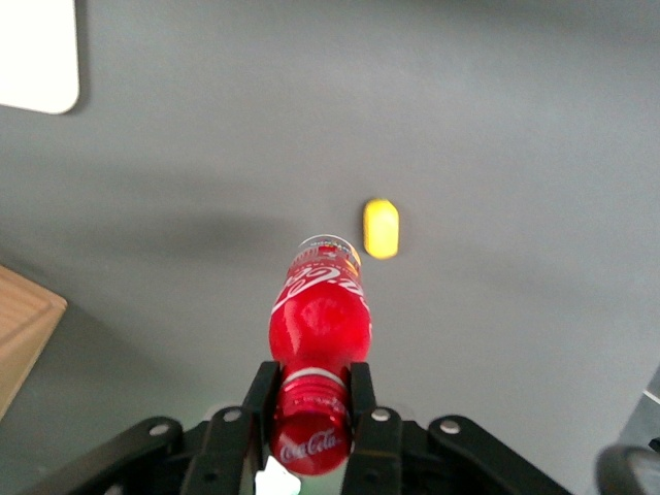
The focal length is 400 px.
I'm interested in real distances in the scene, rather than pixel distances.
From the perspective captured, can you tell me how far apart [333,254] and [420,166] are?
354mm

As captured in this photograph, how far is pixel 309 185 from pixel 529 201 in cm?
31.4

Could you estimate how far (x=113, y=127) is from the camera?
502 mm

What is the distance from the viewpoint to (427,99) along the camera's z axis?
509 mm

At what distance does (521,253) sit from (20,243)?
723 millimetres

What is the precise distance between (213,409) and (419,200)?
486mm

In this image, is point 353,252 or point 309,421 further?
point 353,252

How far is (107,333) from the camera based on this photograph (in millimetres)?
611

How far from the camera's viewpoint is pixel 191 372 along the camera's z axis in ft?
2.115

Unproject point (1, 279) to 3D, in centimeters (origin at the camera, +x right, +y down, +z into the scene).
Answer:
(-45.9, 4.4, 54.2)

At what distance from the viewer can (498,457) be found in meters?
0.089

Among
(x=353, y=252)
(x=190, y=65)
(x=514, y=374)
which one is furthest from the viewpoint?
(x=514, y=374)

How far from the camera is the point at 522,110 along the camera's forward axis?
520 mm

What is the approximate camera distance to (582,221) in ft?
1.910

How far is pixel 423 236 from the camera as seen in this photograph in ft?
1.895

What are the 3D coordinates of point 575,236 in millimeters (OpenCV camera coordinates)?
(361, -17, 591)

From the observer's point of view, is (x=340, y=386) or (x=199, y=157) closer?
(x=340, y=386)

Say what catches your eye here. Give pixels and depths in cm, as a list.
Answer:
- bottle (318, 336): 15.5 cm
- tray (39, 58): 46.7 cm
- lemon (381, 228): 52.1 cm
